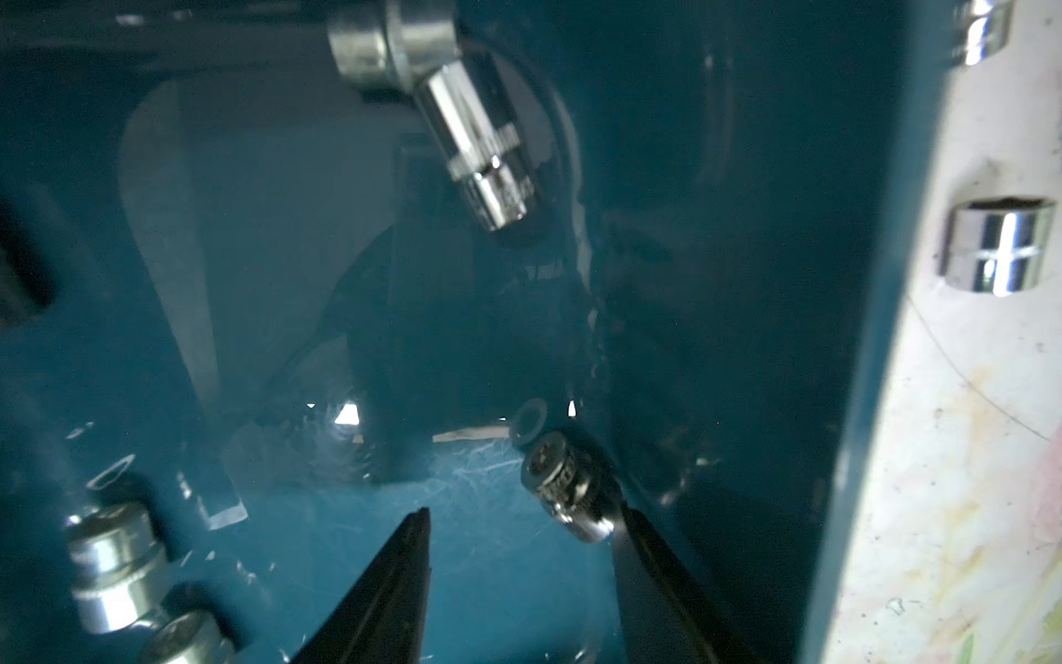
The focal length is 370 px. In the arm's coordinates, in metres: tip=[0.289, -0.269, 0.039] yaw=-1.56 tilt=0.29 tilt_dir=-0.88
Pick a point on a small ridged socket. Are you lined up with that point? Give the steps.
Small ridged socket: at (565, 488)
Where the gripper would land: (507, 474)
Gap right in the picture ≈ 0.014 m
Gap up in the picture ≈ 0.004 m
Picture right, in the arm's axes = (cos(yaw), sin(yaw)) = (cos(-1.56), sin(-1.56)) = (0.011, -1.000)
Picture up, in the arm's axes = (-sin(yaw), cos(yaw)) = (1.000, 0.011)
Move = gap right * picture right + gap up * picture up = 0.014 * (0.011, -1.000) + 0.004 * (1.000, 0.011) = (0.004, -0.014) m
Target = tip + move = (0.289, -0.269) + (0.004, -0.014) = (0.293, -0.283) m
Length of the move = sqrt(0.004^2 + (-0.014)^2) = 0.015 m
Lined up (within 0.02 m)? 0.015 < 0.02, so yes
